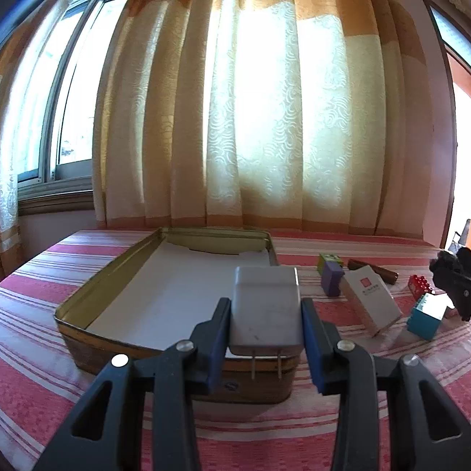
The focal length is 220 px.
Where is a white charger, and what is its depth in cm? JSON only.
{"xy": [266, 308], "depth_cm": 10.7}
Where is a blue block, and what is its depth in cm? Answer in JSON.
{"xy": [426, 319], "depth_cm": 19.6}
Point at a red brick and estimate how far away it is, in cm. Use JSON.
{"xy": [420, 284], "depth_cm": 29.1}
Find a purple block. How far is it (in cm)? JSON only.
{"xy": [332, 277], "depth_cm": 28.2}
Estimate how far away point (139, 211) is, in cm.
50.2
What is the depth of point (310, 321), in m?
0.095
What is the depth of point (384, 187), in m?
0.598
